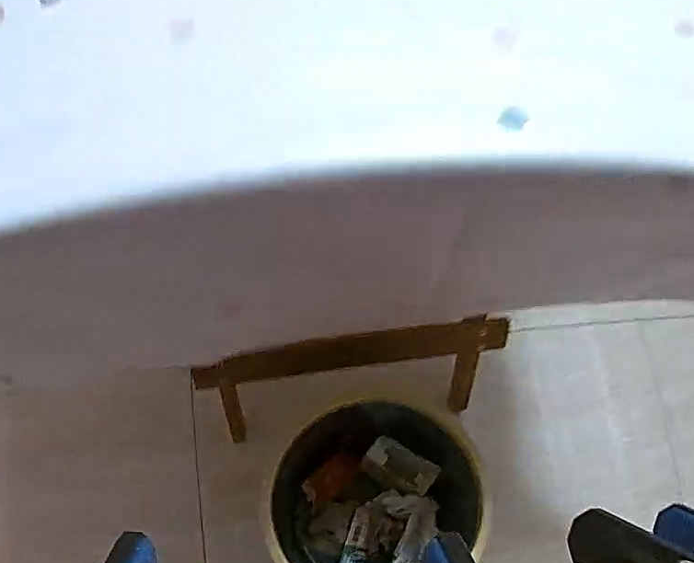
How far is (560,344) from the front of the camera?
35.02 inches

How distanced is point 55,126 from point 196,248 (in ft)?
0.27

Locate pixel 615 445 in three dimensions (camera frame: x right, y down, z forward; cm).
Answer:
(44.0, 24.1, 81.4)

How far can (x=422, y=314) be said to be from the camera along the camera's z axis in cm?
32.8

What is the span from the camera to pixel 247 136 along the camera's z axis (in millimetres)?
208

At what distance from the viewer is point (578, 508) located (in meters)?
0.76

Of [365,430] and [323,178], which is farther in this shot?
[365,430]

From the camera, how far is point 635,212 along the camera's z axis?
242 mm

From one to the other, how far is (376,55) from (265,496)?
432mm

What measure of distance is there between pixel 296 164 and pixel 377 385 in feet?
2.19

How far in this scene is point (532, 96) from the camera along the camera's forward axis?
230 mm

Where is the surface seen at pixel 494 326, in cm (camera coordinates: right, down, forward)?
(19.1, 5.3, 71.7)

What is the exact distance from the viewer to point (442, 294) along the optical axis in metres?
0.30

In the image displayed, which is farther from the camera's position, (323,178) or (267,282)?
(267,282)

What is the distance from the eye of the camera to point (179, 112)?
214 mm

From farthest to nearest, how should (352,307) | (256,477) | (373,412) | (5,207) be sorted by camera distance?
(256,477), (373,412), (352,307), (5,207)

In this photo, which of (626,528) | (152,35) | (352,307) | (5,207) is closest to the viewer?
(626,528)

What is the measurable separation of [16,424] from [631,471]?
1004 mm

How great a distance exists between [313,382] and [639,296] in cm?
56.8

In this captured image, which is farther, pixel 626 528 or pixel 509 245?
pixel 509 245

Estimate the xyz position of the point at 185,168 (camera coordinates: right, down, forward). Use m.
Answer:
(-0.058, -0.043, 0.200)

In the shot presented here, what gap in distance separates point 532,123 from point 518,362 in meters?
0.70

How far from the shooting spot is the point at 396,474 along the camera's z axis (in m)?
0.66
